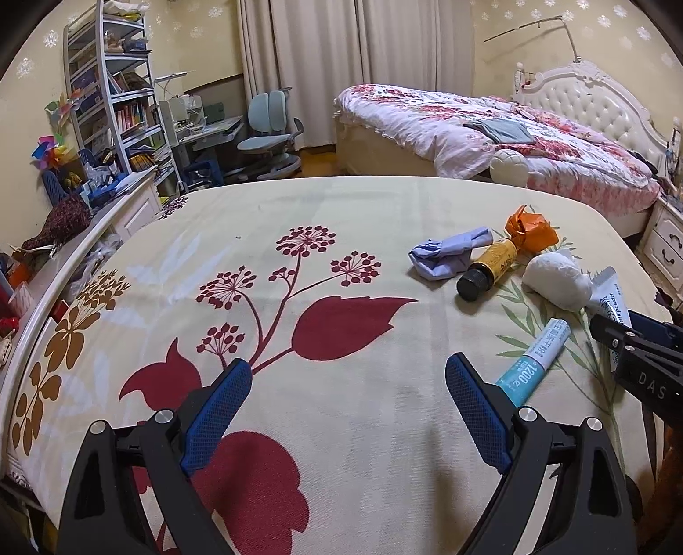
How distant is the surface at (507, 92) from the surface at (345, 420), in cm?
342.5 cm
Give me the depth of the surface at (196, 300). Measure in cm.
20.5 cm
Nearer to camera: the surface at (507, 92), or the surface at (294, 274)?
The surface at (294, 274)
